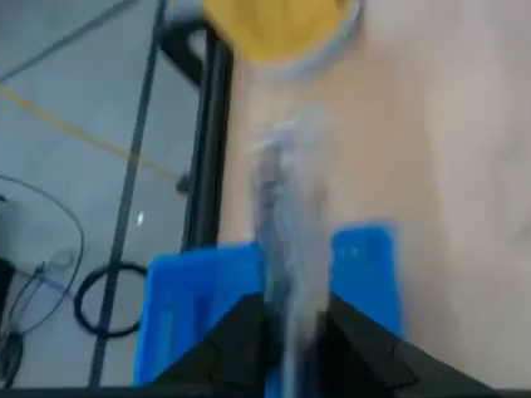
to point at the blue bin at pixel column 181, row 314 how must the gripper move in left right and up down
Use a full sentence.
Lining the jaws up with the blue bin at pixel column 181, row 314 requires a translation of 0.052 m to the left and 0.081 m down.

Would the gripper still be short of the blue bin at pixel column 181, row 314 after advancing 0.17 m in the direction it points?
No.

